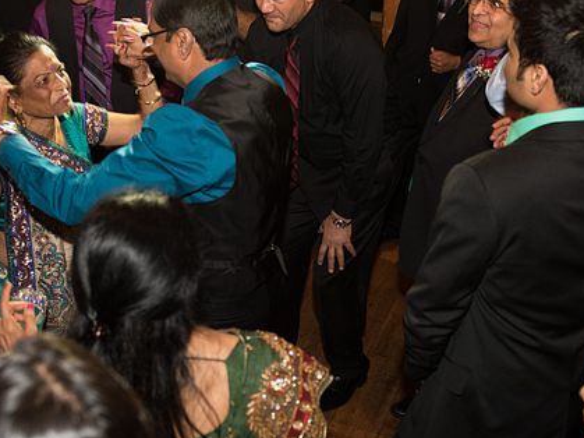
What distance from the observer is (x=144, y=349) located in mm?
1170

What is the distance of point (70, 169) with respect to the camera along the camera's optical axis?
1933 mm

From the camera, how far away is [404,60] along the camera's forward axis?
12.3 feet

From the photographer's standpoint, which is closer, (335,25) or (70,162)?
(70,162)

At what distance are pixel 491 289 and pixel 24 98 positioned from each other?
1.34 m

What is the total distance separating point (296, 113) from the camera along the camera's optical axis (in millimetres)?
2695

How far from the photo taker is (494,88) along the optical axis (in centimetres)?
234

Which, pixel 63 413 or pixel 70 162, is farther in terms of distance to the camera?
pixel 70 162

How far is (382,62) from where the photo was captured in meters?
2.60

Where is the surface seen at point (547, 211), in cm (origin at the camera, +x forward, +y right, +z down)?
(152, 52, -2)

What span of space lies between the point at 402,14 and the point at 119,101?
5.07ft

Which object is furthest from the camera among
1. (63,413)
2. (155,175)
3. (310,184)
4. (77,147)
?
(310,184)

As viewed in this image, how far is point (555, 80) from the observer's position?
158cm

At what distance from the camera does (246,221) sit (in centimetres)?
205

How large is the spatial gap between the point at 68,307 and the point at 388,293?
5.98 ft

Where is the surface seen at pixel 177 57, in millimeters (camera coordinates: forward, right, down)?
(2011, -309, -435)

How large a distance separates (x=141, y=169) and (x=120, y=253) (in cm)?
75

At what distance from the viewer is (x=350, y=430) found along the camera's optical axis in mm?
2680

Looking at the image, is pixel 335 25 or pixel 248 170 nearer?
pixel 248 170

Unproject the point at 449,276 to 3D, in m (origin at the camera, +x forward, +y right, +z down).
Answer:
(1.58, 0.33, 0.12)

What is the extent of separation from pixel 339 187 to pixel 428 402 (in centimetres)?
105

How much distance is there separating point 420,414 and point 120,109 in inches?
75.3

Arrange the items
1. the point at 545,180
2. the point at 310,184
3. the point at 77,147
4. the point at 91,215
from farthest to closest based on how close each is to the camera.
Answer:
the point at 310,184 > the point at 77,147 > the point at 545,180 > the point at 91,215
